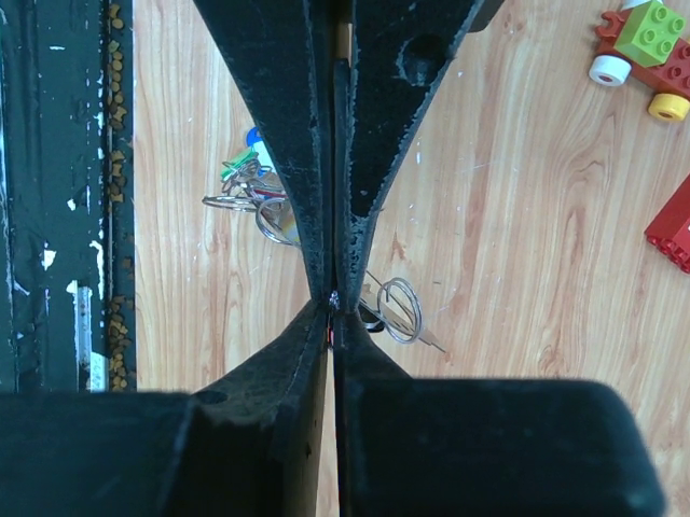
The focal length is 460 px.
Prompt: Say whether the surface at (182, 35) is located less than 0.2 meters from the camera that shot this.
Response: No

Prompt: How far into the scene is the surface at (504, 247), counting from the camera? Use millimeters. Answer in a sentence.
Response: From where the picture was taken, the surface at (504, 247) is about 392 millimeters away.

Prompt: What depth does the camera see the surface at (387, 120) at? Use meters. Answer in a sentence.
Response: The camera is separated from the surface at (387, 120) by 0.083 meters.

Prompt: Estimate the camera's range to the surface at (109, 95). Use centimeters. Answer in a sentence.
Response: The surface at (109, 95) has a depth from the camera of 32.3 centimeters.

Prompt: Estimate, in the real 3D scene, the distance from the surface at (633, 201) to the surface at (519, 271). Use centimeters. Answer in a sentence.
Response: Going straight from the surface at (633, 201) to the surface at (519, 271) covers 11.9 centimeters.

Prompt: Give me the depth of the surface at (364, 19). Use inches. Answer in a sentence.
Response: The surface at (364, 19) has a depth from the camera of 2.7 inches.

